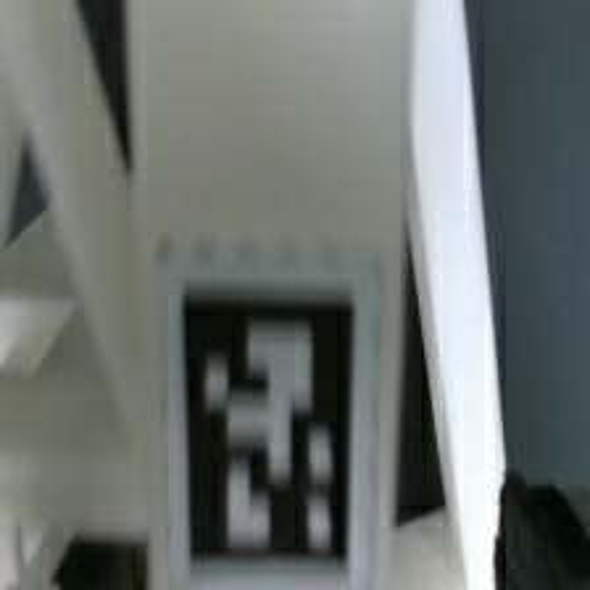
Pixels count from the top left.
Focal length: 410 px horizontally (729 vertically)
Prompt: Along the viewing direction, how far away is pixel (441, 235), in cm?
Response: 15.0 cm

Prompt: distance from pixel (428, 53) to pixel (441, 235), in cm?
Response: 3.7 cm

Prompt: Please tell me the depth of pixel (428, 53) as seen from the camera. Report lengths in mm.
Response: 135 mm

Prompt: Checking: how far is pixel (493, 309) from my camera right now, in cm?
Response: 18.5 cm

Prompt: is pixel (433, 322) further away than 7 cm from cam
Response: yep

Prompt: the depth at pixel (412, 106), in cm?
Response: 13.8 cm

